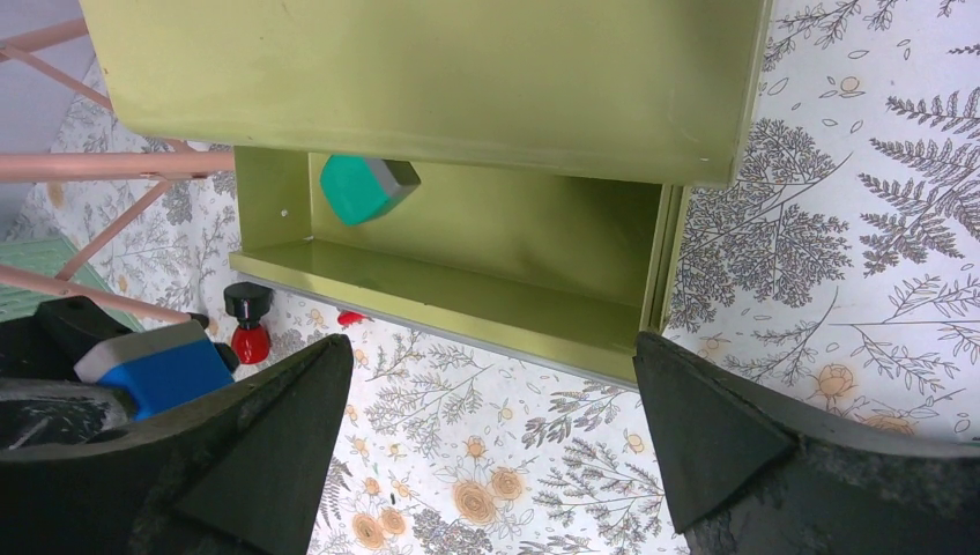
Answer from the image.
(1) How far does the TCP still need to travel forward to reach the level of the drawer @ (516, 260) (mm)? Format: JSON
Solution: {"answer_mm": 101}
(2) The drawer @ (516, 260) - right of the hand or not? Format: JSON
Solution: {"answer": true}
